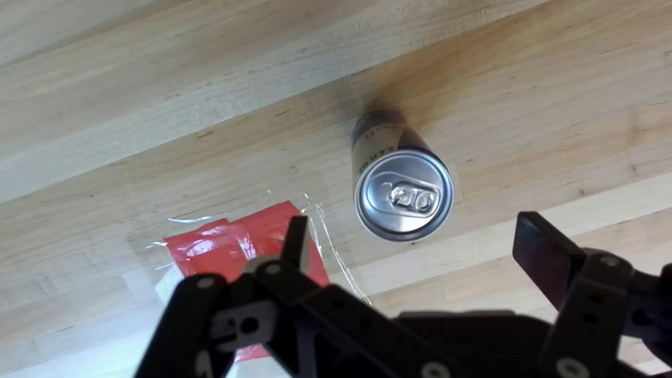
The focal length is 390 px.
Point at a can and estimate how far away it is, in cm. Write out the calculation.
Pixel: (405, 196)
Opposite edges: (353, 178), (448, 173)
Size in pixels = sqrt((448 - 353)^2 + (178 - 173)^2) = 95 px
Real size: about 4.9 cm
Depth = focal length * real size / size in pixels = 390 * 4.9 / 95 = 20.1 cm
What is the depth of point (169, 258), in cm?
36.5
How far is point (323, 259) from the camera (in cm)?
36.4
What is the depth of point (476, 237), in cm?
35.3
